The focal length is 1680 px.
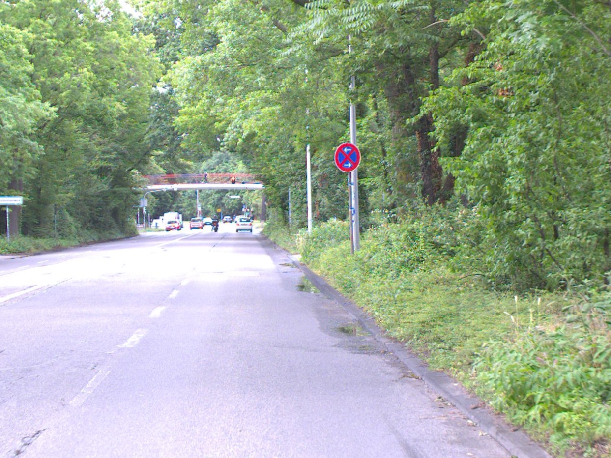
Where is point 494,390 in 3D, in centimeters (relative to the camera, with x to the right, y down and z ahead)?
(146, 124, 1308)

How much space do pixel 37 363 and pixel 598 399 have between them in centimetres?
819

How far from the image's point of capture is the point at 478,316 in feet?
57.8

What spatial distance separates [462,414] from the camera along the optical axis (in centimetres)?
1283

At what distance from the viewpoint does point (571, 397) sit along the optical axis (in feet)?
33.3

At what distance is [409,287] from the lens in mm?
21454

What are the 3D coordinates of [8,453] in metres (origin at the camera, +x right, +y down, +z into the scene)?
(-1.90, 1.43, 10.72)

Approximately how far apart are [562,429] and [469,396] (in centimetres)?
340

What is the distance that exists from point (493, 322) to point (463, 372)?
157 cm

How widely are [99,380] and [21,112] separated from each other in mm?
50663

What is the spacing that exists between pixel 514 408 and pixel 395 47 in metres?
17.3

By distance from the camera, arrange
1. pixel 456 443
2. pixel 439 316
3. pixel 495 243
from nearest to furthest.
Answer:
pixel 456 443 → pixel 439 316 → pixel 495 243

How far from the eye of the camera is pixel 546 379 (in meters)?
10.2

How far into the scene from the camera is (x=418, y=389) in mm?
14641

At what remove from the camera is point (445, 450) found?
10896 mm

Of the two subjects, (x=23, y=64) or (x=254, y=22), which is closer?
(x=254, y=22)

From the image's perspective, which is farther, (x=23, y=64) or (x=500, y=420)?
(x=23, y=64)

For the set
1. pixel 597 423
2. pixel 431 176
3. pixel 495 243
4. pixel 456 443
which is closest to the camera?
pixel 597 423

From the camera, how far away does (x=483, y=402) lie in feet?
42.7

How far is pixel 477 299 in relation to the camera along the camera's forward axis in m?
18.7

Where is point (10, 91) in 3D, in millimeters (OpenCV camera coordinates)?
(-9848, -4566, 55900)

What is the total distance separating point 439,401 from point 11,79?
46.7 meters
